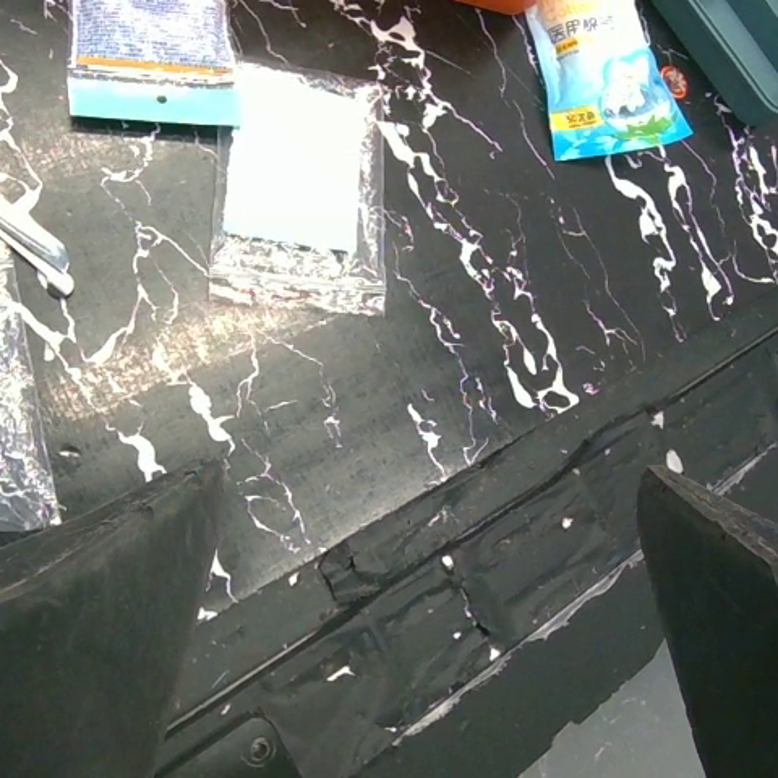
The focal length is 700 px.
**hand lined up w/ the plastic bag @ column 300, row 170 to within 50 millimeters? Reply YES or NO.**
NO

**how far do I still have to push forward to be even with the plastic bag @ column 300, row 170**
~9.5 inches

